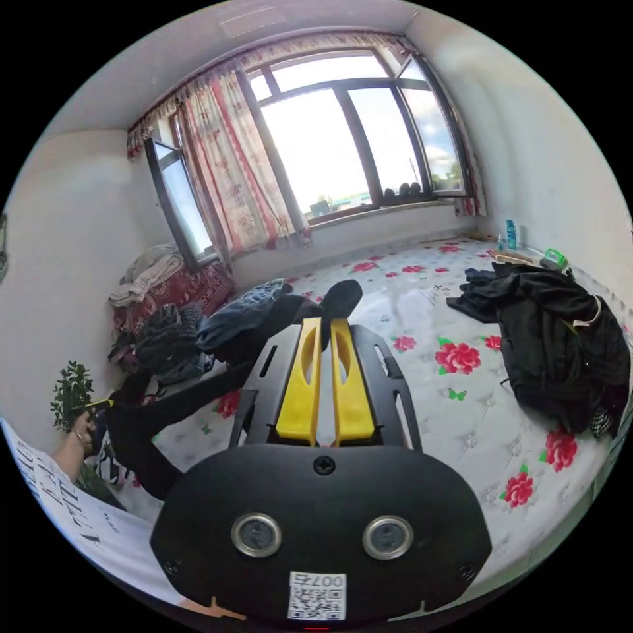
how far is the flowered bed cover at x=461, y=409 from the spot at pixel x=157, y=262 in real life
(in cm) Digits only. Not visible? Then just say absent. 223.0
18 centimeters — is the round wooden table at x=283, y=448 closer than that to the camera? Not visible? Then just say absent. absent
